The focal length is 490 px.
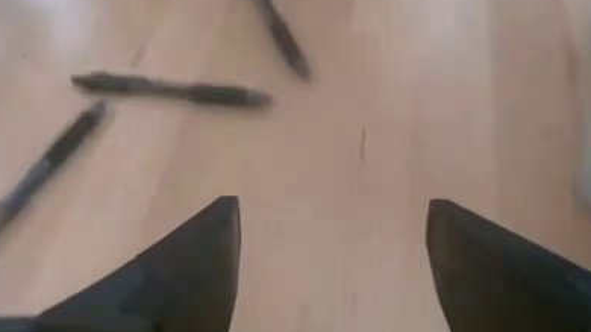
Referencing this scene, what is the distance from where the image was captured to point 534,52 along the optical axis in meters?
0.32

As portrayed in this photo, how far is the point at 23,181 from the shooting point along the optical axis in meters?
0.28

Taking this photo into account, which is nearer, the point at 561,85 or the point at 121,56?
the point at 561,85

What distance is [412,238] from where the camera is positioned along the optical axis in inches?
10.02

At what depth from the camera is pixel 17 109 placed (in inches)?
12.74

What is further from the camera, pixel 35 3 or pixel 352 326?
pixel 35 3

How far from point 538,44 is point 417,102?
96mm

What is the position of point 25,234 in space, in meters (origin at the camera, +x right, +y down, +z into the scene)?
(-0.151, 0.038, 0.271)

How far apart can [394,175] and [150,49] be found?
7.69 inches

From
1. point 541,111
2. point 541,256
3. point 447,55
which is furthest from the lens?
point 447,55

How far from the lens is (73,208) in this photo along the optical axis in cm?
27.9

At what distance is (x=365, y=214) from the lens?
26.4 cm

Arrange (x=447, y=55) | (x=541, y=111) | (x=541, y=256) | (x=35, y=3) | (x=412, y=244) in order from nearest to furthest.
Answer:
(x=541, y=256)
(x=412, y=244)
(x=541, y=111)
(x=447, y=55)
(x=35, y=3)

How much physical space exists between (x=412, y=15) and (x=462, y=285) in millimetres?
291

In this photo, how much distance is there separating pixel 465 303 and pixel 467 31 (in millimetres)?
285

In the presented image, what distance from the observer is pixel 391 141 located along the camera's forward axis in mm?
289

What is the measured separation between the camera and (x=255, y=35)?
1.136 ft

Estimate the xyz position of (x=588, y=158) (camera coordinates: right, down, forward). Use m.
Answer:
(0.151, -0.004, 0.255)

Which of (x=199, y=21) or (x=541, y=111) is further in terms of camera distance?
(x=199, y=21)

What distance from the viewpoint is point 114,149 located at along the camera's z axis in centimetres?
29.9

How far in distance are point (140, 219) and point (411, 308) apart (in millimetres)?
150

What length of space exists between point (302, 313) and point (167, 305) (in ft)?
0.61

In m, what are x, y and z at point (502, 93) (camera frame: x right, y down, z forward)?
(0.127, -0.045, 0.303)
